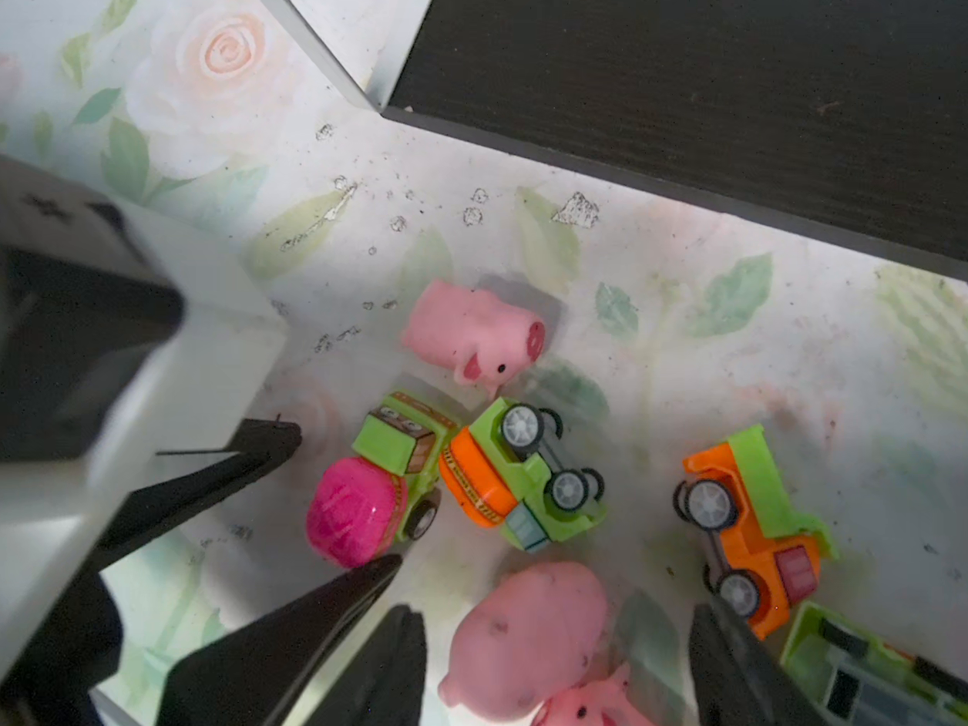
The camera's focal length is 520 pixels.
Q1. Guess how far the pink pig at [468, 333] is from the lens. Answer in metres.
A1. around 0.18 m

Q2. Before the grasp: does the pink toy at [524, 644] fit within a 0.02 m grip aperture?
A2. no

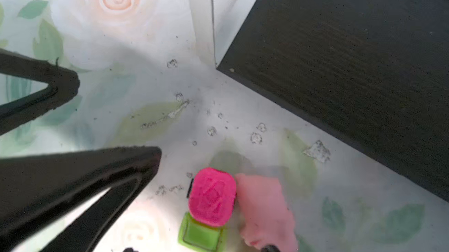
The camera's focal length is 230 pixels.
Q3. Guess how far the pink toy at [212, 197] is from the lens. Answer in metres.
A3. around 0.13 m

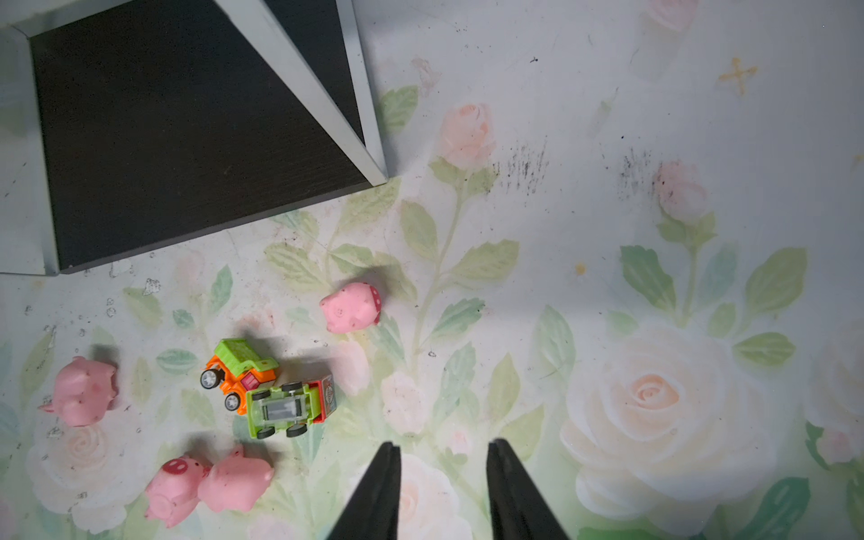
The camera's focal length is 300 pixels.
Q4. Guess how far the pig at [235, 484] is from the lens. Answer in metres.
A4. around 0.21 m

